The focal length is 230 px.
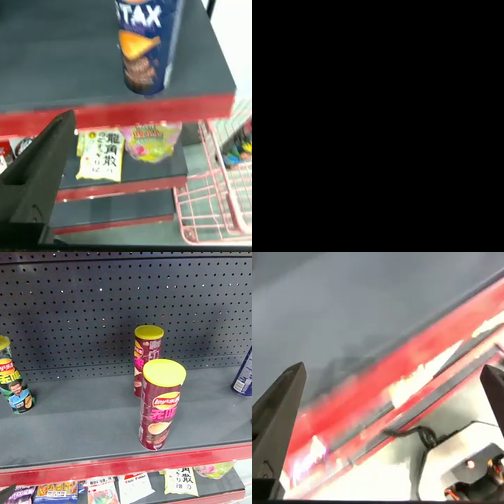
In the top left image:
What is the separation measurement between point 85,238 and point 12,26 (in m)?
0.92

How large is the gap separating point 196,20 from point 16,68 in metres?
0.30

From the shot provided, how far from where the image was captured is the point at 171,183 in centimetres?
69.1

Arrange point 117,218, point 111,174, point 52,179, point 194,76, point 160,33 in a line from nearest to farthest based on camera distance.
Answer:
point 52,179
point 160,33
point 194,76
point 111,174
point 117,218

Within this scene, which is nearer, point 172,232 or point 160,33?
point 160,33

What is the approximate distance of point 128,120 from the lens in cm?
33.4

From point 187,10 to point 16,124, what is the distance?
1.110 ft

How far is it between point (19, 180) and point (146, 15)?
182mm

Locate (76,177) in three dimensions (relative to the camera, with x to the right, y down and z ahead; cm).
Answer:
(-14.0, 15.1, 69.0)

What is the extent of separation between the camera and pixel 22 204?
0.07m

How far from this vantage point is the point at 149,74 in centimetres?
27.2

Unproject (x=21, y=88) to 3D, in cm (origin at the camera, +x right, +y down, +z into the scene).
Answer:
(-14.7, -5.4, 34.4)

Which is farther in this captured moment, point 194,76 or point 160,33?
point 194,76

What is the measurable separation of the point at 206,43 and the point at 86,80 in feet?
0.65

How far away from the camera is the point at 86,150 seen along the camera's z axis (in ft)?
2.31

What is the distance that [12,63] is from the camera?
1.222 ft

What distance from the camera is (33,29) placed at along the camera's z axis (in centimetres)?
41.4

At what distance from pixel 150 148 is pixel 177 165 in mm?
110

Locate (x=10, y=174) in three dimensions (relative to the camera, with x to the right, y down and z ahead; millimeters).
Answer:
(-39, 17, 84)

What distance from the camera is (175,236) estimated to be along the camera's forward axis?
1.03 m

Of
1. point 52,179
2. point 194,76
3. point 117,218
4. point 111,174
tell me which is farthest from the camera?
point 117,218

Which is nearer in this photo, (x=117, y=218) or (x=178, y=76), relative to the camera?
(x=178, y=76)

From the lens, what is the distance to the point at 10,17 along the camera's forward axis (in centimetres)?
43.7
